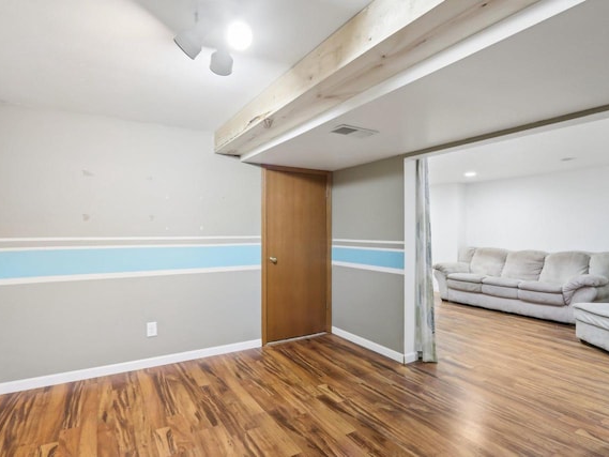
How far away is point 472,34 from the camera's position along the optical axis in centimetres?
131

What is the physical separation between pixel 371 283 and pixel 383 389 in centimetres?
115

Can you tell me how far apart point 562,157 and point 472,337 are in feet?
8.67

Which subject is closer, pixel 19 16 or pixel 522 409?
pixel 19 16

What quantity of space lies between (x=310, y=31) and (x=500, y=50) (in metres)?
0.83

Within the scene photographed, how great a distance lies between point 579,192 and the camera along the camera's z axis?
5.16 meters

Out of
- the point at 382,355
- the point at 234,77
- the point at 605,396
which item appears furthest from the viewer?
the point at 382,355

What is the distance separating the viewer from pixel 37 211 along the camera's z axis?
2.55 metres

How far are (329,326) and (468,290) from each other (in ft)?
9.27

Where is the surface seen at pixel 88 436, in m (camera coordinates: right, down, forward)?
(-1.36, 1.30, 1.99)

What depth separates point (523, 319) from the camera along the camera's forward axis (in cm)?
478

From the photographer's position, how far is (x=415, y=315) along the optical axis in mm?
3245

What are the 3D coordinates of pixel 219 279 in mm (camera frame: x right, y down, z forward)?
(-888, 538, 3353)

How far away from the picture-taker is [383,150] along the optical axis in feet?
9.99

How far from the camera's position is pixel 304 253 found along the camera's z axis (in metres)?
3.90

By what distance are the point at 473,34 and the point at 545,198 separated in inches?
213

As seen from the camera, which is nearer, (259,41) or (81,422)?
(259,41)

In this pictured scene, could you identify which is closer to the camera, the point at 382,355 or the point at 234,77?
the point at 234,77

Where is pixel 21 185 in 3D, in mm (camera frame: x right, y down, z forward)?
(-2247, -340, 2496)

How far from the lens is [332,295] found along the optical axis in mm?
4052

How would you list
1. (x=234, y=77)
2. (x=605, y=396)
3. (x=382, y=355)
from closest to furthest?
(x=234, y=77), (x=605, y=396), (x=382, y=355)

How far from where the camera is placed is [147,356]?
297 centimetres

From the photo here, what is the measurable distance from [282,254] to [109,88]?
2281 millimetres
